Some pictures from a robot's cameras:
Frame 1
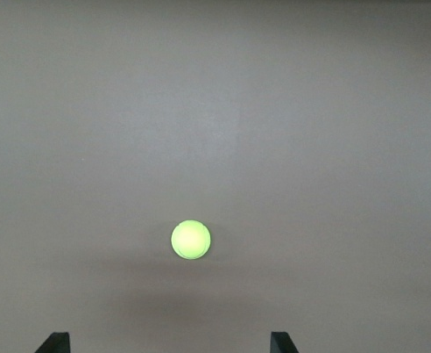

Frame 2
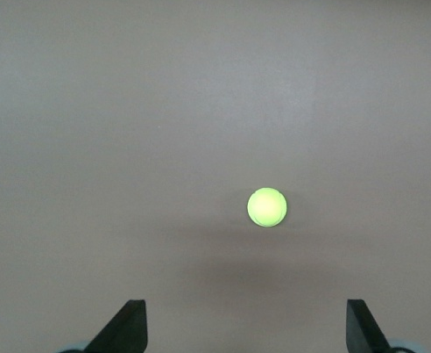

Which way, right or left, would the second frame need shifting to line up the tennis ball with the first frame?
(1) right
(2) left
2
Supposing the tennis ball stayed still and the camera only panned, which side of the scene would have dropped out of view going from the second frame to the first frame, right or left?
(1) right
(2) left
2
